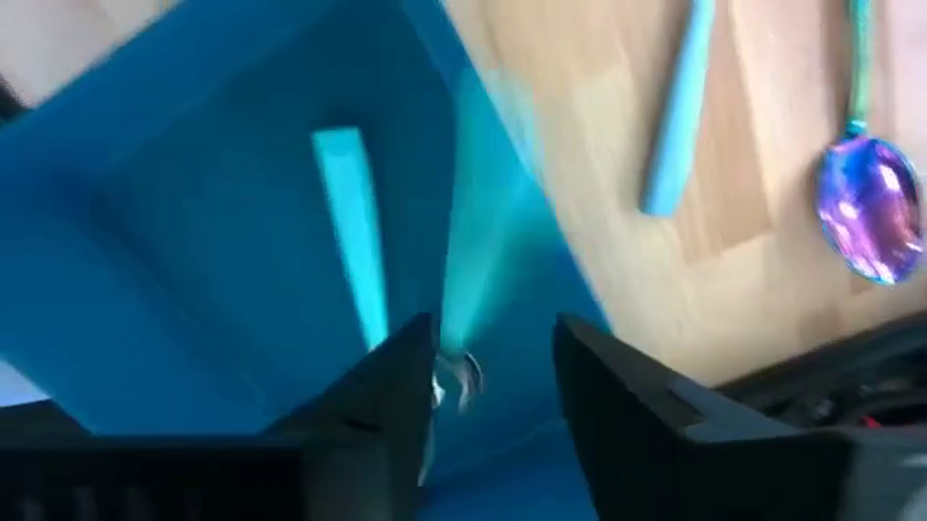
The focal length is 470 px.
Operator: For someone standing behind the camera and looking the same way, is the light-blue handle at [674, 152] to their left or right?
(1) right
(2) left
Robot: (1) right
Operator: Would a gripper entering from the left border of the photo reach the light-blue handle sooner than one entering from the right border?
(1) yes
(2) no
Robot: (2) no
